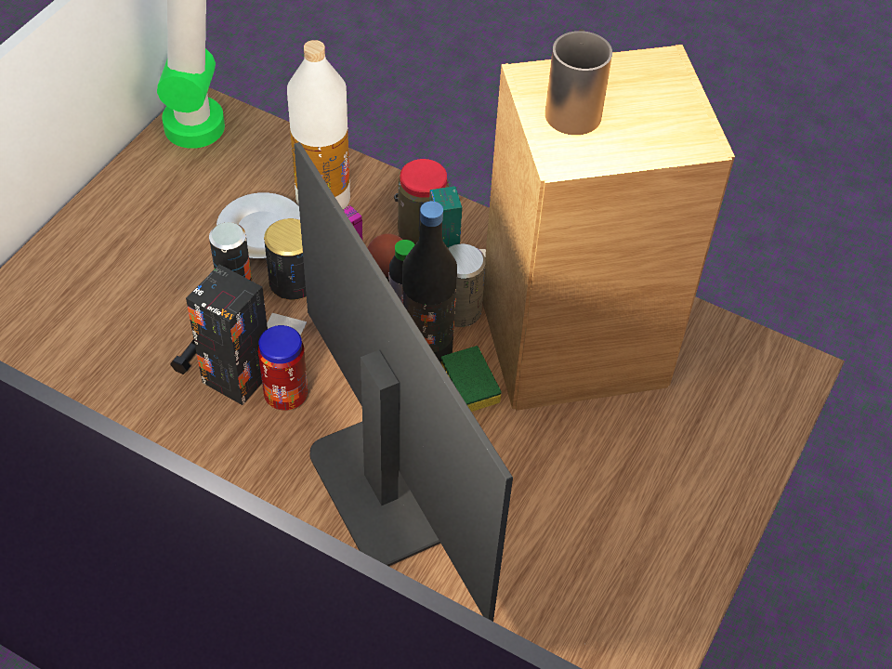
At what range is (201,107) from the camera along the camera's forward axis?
2.17m

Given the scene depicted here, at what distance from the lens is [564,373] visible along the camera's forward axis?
6.080ft

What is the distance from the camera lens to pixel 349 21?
3.43 metres

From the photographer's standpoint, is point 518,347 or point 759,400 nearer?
point 518,347

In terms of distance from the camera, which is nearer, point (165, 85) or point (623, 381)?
point (623, 381)

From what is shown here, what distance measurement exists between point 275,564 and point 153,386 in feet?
1.86

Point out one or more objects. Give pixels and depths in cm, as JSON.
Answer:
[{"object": "bottle", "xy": [431, 282], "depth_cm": 179.3}, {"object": "mug", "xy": [578, 86], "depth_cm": 152.6}]

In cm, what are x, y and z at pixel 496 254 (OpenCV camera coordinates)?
(7.1, -11.3, 186.1)

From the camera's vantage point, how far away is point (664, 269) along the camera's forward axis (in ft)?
5.62

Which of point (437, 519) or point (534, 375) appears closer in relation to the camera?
point (437, 519)

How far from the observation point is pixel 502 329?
1897 millimetres

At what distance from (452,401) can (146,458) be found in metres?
0.33

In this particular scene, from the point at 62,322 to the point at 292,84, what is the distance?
49.4 cm

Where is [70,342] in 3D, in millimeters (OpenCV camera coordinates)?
(-555, 12, 1953)

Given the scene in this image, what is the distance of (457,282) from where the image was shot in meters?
1.91

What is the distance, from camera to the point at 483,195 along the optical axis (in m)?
3.06

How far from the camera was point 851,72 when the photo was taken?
3370mm

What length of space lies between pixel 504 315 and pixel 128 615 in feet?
2.19
